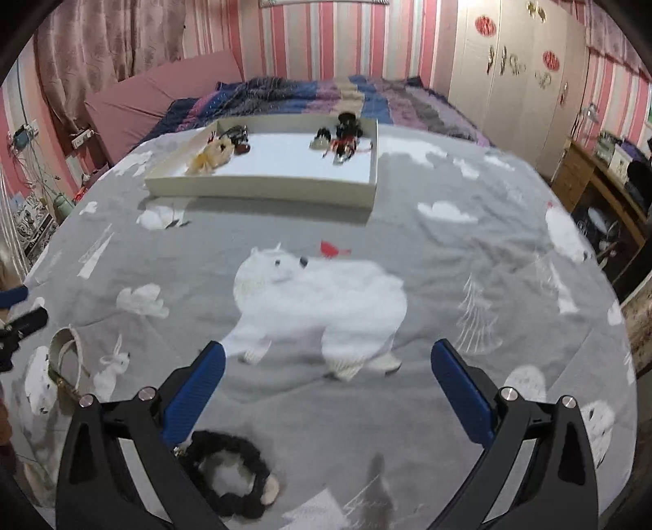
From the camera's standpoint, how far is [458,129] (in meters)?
0.899

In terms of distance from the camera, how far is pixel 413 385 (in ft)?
0.517

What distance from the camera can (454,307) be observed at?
0.196m

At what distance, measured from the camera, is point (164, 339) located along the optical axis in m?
0.175

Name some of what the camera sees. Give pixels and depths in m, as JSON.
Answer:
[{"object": "tray", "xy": [260, 187], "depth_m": 0.274}, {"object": "black scrunchie", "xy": [228, 473], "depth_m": 0.114}, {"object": "grey bedspread", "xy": [428, 265], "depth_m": 0.226}]

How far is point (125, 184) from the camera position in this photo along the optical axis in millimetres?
350

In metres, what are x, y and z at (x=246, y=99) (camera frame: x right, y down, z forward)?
(-0.567, -1.193, 1.420)

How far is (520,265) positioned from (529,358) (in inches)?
4.51

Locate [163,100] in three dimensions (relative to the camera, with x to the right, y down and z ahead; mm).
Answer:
(-1241, -1270, 1277)

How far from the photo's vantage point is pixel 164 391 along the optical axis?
0.213 ft

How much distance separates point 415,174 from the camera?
13.04 inches

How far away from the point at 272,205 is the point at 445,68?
2.527 metres

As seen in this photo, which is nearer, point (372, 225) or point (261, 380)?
point (261, 380)

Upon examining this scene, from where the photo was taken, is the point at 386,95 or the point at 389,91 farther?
the point at 389,91

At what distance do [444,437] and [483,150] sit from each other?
534 mm

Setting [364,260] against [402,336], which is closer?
[402,336]

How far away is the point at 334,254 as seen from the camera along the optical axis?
234mm

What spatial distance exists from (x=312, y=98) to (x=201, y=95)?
118.5 centimetres
